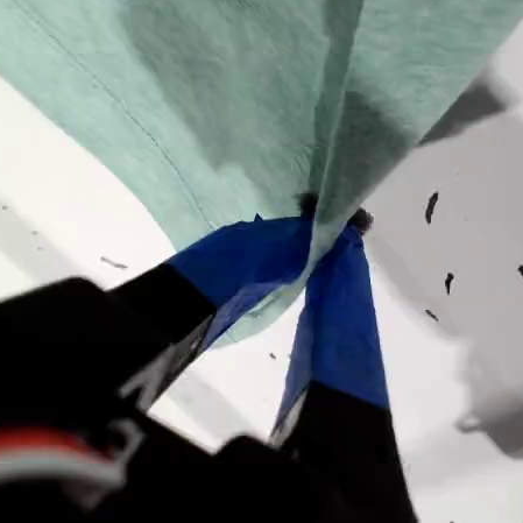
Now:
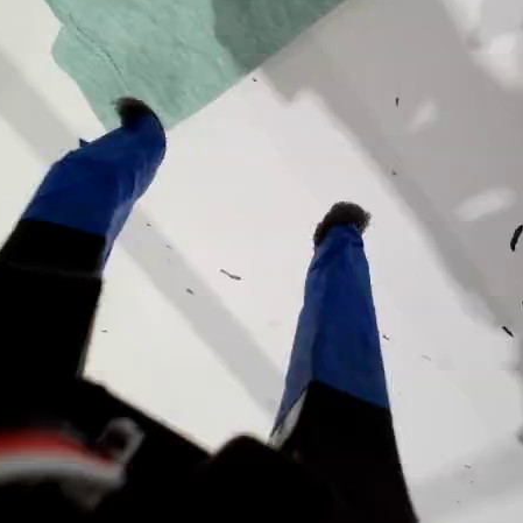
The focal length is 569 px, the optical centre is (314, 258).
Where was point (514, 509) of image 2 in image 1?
[456, 497]
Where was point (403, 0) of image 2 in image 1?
out of view
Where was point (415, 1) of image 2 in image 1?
out of view
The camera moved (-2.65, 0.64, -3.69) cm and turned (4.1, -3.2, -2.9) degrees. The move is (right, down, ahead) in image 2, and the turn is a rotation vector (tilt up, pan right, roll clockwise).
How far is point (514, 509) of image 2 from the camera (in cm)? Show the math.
In image 1: (456, 497)
Lens distortion: small
Without the rotation = (456, 497) rotated by (-4.1, 3.2, 2.9) degrees = (482, 559)
Parallax in y = 559 - 509 = 50 px
Pixels from centre = 559 - 258 = 301 px
Depth = (focal length · move down - pixels from centre · move ahead) / parallax = (569 · 0.64 - 301 · (-3.69)) / 50 = (364.16 - (-1110.69)) / 50 = 1474.85 / 50 = 29.5 cm
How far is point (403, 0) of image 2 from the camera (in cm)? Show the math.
In image 1: out of view, so can't triangulate
Estimated depth ≈ 15.9 cm
